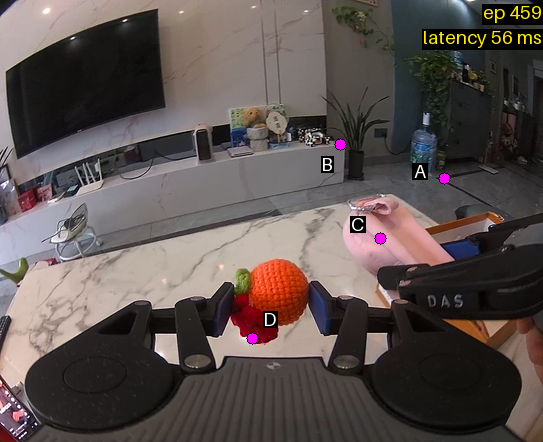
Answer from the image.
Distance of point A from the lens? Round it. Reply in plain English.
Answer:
I'd say 7 ft.
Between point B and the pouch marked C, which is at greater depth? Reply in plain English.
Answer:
point B
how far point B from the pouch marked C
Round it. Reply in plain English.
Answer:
That's roughly 6 ft.
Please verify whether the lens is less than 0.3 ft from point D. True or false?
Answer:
false
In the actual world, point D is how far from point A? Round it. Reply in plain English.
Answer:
Best guess: 8 ft.
